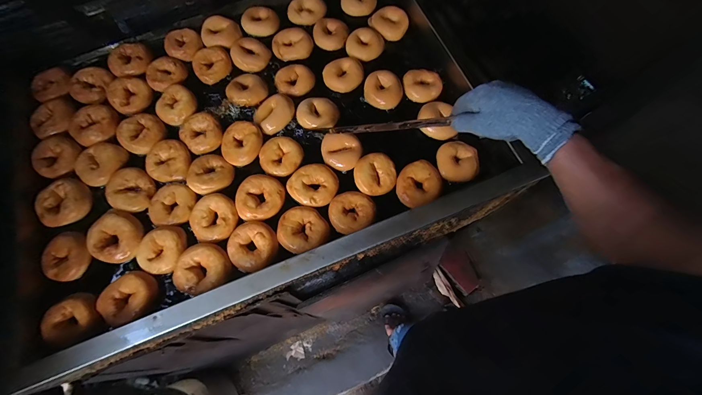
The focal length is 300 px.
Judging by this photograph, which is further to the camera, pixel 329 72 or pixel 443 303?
pixel 443 303

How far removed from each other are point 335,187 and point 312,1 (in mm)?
567

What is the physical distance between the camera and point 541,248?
82.3 centimetres

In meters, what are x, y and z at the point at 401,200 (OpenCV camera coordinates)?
(0.114, 0.008, 0.680)

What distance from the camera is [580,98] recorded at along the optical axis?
2.572 ft

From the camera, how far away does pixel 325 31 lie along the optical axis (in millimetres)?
848

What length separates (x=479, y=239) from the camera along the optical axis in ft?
3.68

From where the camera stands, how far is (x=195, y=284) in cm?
60.5

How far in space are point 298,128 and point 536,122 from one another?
526 mm

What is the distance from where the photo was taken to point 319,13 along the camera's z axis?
0.85m

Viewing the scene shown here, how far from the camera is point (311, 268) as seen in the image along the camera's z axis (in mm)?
578

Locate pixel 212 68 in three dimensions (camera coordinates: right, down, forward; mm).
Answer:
(-361, -336, 790)

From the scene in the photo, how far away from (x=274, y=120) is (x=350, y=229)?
341mm

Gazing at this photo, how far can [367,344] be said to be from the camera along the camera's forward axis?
1240mm

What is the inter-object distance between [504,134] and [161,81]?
0.82 metres

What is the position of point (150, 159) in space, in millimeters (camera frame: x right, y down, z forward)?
(-464, -88, 704)

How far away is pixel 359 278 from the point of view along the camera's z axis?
794 millimetres

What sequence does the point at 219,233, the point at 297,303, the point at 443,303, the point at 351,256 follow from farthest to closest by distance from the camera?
1. the point at 443,303
2. the point at 297,303
3. the point at 219,233
4. the point at 351,256

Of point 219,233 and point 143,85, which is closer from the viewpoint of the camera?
point 219,233

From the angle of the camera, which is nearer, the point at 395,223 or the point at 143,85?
the point at 395,223

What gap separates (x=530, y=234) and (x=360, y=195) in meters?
0.52

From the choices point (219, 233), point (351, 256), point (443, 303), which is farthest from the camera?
point (443, 303)

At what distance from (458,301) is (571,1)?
101.4 centimetres
